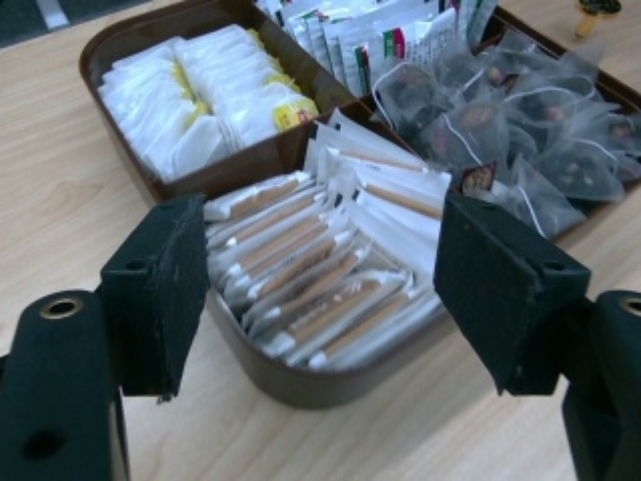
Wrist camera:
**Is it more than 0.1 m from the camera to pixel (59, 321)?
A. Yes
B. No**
B

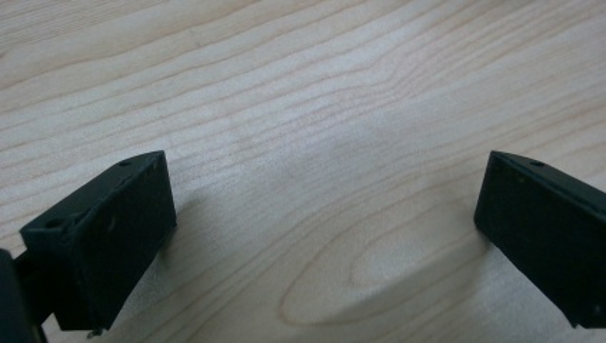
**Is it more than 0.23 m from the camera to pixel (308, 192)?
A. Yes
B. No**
B

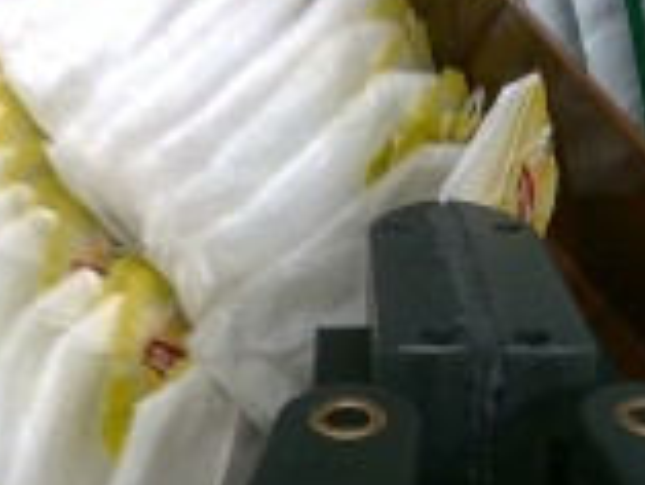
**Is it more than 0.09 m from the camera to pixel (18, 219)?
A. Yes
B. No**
A

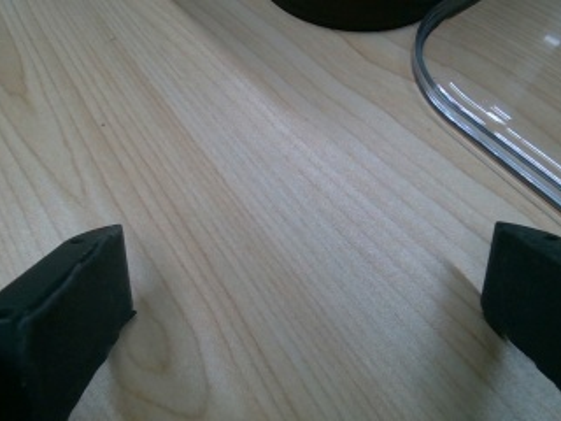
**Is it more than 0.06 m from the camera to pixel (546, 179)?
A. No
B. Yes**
B

